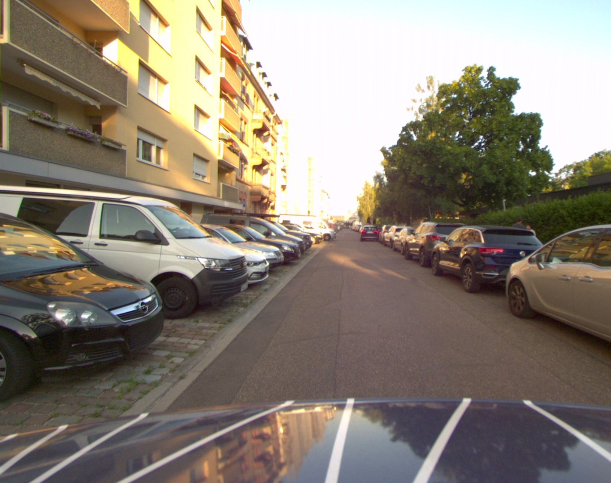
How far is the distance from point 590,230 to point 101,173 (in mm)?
16418

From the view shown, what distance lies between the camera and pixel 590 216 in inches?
394

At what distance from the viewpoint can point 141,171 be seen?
50.0ft

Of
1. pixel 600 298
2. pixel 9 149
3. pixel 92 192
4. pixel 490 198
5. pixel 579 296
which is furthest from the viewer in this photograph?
pixel 490 198

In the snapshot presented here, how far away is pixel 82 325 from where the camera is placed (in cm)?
361

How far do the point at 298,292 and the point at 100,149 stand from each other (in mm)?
8567

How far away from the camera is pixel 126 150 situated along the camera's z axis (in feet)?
46.7

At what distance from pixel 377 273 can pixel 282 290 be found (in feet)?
12.1

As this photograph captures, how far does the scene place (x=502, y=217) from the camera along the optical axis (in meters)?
16.4

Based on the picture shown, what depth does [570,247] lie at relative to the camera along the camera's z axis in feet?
14.1

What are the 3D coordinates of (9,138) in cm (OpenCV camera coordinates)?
(-709, -255, 937)

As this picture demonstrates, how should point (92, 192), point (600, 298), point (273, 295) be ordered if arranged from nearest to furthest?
point (600, 298) < point (273, 295) < point (92, 192)

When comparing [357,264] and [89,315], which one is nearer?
[89,315]

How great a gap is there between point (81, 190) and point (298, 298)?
346 inches

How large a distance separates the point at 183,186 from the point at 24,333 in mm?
16589

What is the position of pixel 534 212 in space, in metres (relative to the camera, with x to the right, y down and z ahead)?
(10.05, -1.27, 13.70)

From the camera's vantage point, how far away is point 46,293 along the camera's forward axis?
3.77m

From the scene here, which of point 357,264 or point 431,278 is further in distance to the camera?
point 357,264

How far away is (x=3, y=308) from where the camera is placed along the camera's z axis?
3.40m

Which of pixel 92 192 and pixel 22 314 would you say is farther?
pixel 92 192

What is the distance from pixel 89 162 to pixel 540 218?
16.6 meters

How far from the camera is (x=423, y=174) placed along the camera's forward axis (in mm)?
22590

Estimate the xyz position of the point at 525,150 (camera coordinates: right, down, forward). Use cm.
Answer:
(1459, -603, 2068)
